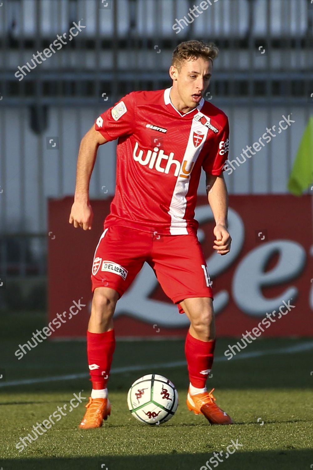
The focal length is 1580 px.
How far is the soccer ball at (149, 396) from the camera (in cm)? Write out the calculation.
Edge pixels: (127, 399), (178, 399)
True span ≈ 23.8 cm
Apparent span = 178 − 127 = 51 px
Distance = focal length × true span / apparent span = 1580 × 23.8 / 51 = 737.3 cm
